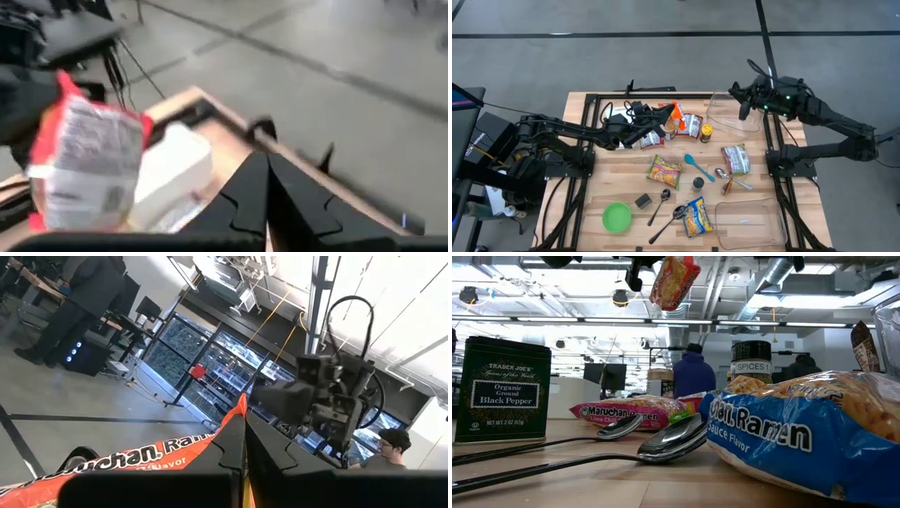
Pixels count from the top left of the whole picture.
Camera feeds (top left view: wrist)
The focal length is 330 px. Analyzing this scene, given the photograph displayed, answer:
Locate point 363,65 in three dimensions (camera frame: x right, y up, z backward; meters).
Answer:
(1.106, 0.484, -2.597)

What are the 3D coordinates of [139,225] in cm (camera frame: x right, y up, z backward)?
(-14.3, -16.9, -58.2)

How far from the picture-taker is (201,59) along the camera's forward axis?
3.269m

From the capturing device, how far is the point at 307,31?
10.759ft

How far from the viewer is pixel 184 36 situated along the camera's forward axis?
12.632 ft

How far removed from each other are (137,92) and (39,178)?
9.198 ft

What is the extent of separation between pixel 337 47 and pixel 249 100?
39.66 inches

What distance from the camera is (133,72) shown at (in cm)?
331.5

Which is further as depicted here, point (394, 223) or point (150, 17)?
point (150, 17)

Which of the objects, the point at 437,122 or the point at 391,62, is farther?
the point at 391,62

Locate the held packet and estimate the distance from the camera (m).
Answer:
[87,165], 0.243 m

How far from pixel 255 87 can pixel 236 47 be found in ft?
2.734

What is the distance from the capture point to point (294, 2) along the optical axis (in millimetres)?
3969

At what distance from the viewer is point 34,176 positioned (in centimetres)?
23.2

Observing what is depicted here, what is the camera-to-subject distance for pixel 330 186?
573 mm

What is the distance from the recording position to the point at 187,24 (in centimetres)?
413.0

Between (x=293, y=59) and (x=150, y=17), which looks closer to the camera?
(x=293, y=59)

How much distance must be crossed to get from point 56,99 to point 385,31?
3.251 m
